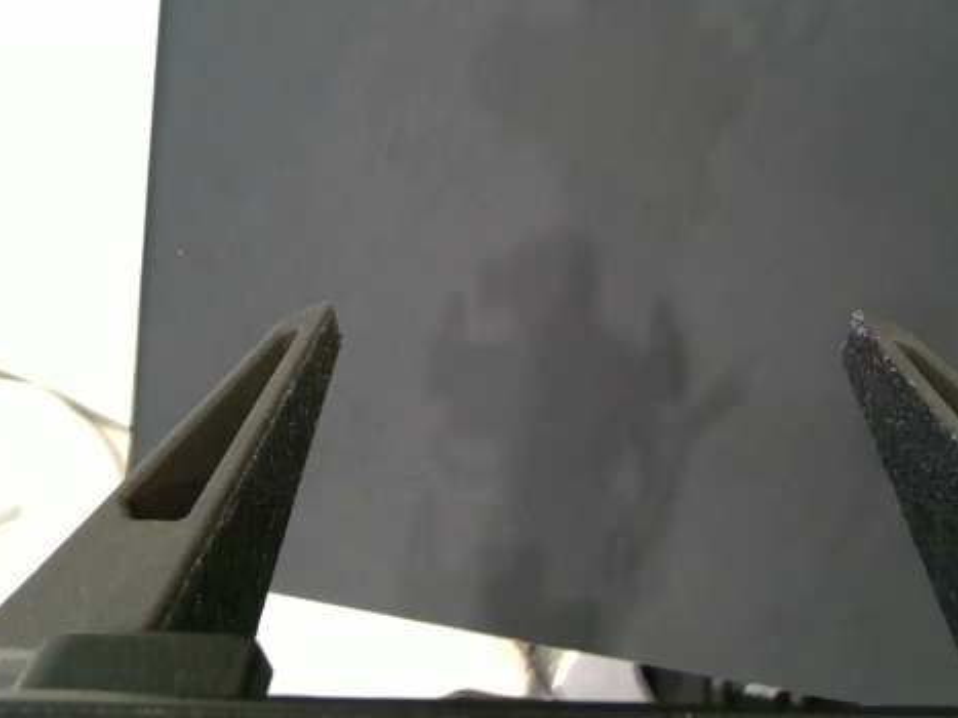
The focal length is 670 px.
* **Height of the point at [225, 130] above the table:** 0.0 cm
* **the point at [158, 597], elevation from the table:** 29.3 cm
